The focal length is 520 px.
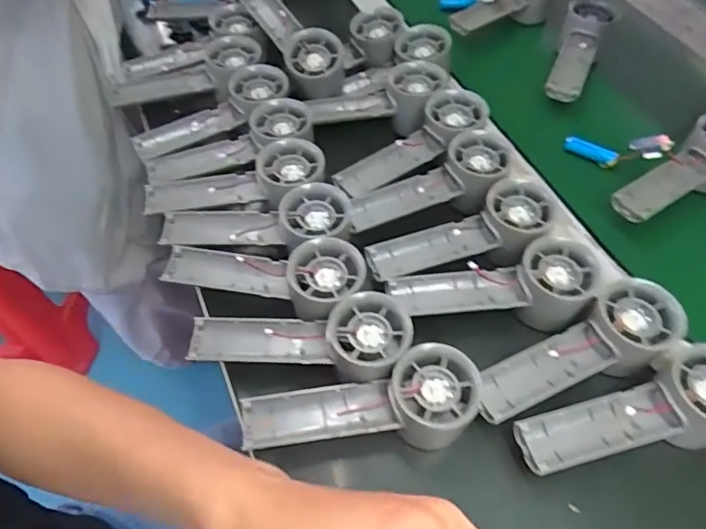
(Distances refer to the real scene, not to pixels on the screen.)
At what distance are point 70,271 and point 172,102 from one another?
265 mm

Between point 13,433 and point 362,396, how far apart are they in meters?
0.210

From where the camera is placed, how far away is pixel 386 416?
0.351 m

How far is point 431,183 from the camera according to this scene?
47.1cm

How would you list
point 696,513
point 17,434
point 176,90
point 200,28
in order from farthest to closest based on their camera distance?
point 200,28
point 176,90
point 696,513
point 17,434

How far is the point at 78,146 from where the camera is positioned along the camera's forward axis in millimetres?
528

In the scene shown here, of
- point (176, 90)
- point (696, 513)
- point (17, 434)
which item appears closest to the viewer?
point (17, 434)

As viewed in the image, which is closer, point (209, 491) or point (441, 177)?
point (209, 491)

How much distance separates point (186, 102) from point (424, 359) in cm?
36.5

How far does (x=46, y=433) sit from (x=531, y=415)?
11.75 inches

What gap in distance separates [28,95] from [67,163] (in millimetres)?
75

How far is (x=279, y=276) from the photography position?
0.407 meters

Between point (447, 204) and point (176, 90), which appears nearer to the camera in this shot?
point (447, 204)

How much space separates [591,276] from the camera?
0.392m

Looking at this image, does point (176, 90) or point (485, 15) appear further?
point (485, 15)

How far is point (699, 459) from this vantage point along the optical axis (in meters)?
0.366

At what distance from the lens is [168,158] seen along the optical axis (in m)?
0.479

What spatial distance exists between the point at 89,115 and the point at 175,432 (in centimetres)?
38.0

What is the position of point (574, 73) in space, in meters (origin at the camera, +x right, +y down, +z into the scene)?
(0.240, -0.207, 0.562)

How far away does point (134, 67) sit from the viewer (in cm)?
54.4

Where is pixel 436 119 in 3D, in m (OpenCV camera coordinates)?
(0.079, -0.139, 0.495)

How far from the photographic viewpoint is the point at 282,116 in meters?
0.483

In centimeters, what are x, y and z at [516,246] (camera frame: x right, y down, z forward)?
(13.0, -1.4, 41.6)
